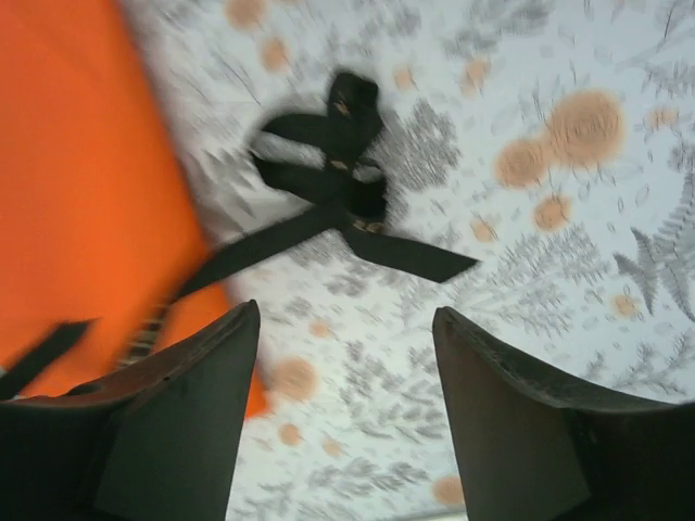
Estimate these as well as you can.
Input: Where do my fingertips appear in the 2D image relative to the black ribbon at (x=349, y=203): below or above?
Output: Below.
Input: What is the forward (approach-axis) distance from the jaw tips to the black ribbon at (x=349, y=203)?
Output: About 14.5 centimetres.
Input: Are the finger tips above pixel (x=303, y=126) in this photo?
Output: Nope.
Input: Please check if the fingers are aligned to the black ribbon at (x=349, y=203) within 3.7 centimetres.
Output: Nope.
